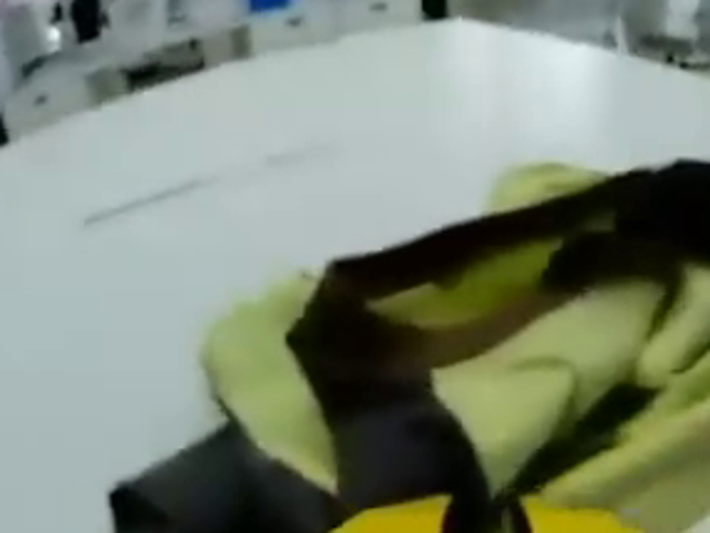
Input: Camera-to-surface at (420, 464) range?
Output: 11.7 centimeters
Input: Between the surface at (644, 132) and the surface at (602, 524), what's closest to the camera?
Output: The surface at (602, 524)
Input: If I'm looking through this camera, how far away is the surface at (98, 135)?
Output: 69.8 centimeters
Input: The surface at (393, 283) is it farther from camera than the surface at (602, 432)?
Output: Yes
